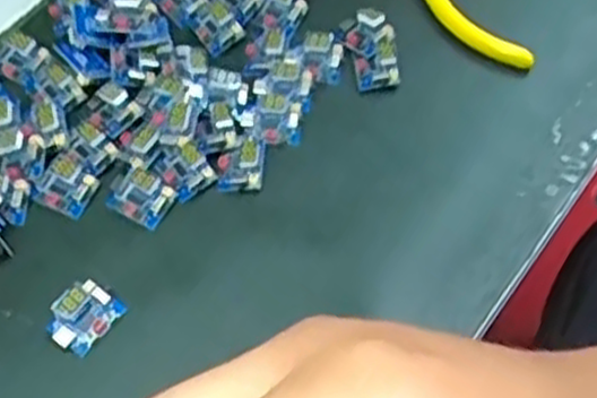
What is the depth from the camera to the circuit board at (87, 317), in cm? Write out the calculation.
Edges: (106, 289), (56, 344)
True size across the view: about 3.3 cm
Size in pixels = sqrt((106 - 56)^2 + (344 - 289)^2) = 74 px
Focal length: about 850 px
Depth = focal length * true size / size in pixels = 850 * 3.3 / 74 = 37.9 cm
